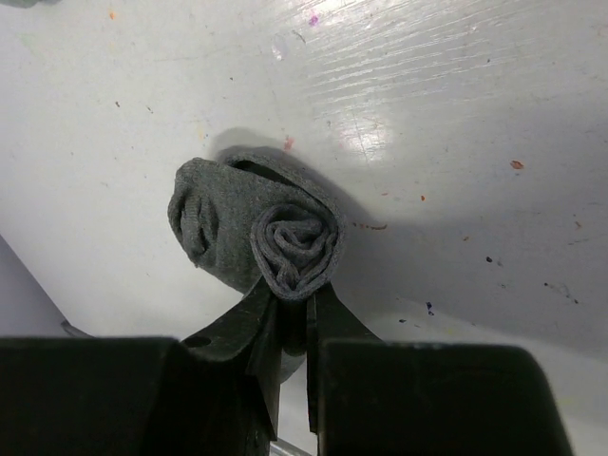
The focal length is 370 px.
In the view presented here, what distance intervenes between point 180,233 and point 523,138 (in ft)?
0.45

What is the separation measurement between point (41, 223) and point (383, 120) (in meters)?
0.40

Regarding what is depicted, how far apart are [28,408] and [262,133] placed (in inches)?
4.64

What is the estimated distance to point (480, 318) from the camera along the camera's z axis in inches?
4.97

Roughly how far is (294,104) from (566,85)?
7.5 cm

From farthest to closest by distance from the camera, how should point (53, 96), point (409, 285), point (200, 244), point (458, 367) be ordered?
point (53, 96)
point (200, 244)
point (409, 285)
point (458, 367)

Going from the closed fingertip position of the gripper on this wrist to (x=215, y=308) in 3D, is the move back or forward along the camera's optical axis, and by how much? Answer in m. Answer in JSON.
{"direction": "forward", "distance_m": 0.096}

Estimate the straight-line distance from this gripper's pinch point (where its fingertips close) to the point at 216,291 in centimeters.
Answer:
9.9

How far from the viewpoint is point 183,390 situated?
0.04 m

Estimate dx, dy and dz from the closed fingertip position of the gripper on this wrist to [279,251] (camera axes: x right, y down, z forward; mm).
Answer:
(-6, -10, -22)

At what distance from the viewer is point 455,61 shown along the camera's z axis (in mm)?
89

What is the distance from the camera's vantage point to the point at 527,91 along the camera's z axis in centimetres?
8.4

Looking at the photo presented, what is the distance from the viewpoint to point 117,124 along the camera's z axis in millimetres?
193

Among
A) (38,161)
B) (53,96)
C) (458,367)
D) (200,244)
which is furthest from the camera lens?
(38,161)

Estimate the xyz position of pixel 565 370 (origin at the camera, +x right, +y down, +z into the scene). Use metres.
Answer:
(0.081, 0.046, 0.118)

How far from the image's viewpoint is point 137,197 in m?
0.22

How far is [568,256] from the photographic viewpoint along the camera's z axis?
0.10 metres

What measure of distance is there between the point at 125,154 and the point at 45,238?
28.2cm

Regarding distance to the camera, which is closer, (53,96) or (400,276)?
(400,276)

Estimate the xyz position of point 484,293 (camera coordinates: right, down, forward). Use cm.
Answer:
(5.6, 2.2, 12.0)

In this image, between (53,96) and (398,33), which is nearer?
(398,33)

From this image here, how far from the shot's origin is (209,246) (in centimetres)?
16.1

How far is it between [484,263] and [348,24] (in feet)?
0.26

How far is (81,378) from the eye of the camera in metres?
0.03

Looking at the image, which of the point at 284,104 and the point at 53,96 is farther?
the point at 53,96

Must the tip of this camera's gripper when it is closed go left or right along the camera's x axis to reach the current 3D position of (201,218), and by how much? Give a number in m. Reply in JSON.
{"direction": "left", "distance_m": 0.041}

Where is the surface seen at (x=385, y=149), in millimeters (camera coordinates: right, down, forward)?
(22, -23, 113)
